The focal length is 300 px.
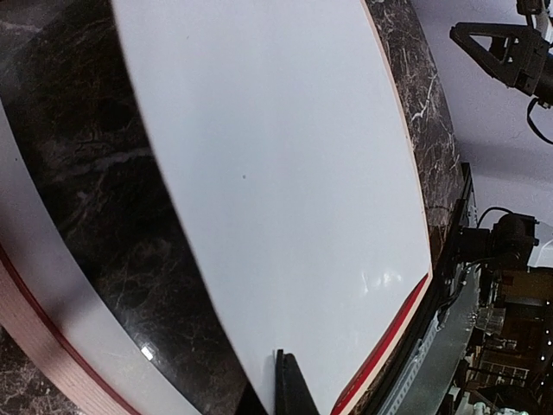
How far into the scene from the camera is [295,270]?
0.568 feet

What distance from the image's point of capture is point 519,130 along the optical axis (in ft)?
1.40

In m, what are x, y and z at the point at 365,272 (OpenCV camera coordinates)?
(0.077, 0.051, 0.227)

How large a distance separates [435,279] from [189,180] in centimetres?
42.6

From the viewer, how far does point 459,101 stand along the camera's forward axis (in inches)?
18.69

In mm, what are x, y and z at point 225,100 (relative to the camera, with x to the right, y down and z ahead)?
(-22, -54, 139)

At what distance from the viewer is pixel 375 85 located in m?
0.24

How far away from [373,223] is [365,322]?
0.09m

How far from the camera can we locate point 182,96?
125mm

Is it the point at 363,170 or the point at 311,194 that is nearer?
the point at 311,194

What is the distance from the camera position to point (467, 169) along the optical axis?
544 mm

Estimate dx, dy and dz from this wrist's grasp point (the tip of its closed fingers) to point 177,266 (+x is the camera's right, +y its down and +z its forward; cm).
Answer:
(-4.9, -2.5, 5.1)

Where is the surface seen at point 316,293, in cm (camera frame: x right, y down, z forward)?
(3.1, 5.6, 18.8)

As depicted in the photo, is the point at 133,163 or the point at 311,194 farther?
the point at 311,194

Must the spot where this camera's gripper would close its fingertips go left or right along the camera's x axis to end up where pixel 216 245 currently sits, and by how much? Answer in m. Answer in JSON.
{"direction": "left", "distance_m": 0.027}

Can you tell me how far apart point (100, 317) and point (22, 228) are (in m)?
0.05

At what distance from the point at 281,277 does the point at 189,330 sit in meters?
0.06

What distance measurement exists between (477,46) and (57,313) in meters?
0.38

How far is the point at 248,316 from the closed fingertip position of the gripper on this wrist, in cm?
5.9

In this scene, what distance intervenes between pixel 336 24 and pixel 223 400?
0.957ft

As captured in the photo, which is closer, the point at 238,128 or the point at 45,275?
the point at 45,275

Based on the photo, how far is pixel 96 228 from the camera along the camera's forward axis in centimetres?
11.7

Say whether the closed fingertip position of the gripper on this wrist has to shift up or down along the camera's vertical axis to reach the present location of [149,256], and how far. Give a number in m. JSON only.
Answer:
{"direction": "up", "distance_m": 0.031}

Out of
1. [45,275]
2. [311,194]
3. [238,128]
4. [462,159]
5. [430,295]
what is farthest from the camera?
[462,159]

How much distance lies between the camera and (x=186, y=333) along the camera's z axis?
14.6cm

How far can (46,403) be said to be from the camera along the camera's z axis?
3.66 inches

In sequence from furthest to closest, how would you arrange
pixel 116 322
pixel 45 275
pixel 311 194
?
pixel 311 194 > pixel 116 322 > pixel 45 275
